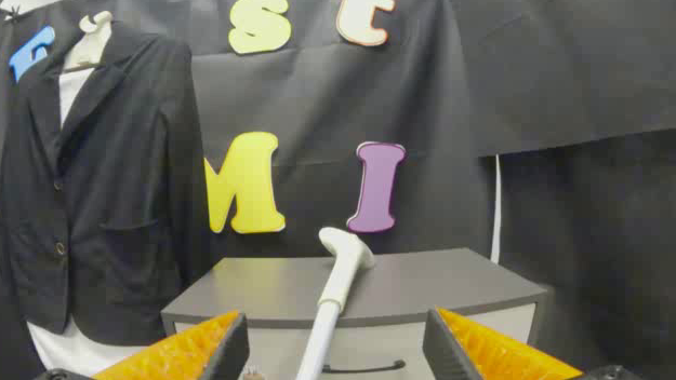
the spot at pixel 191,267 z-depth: 22.0 inches
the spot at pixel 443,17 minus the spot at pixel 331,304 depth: 20.8 inches
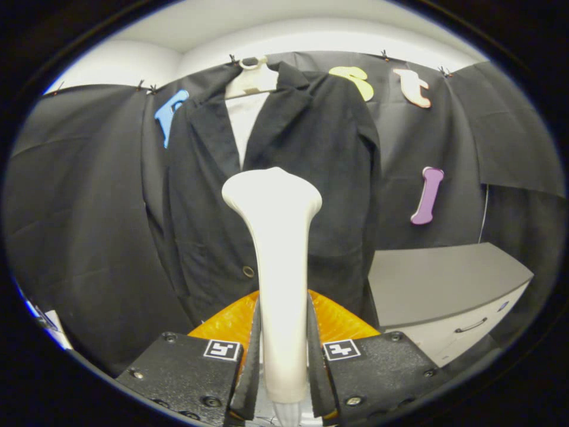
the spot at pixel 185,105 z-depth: 12.7 inches
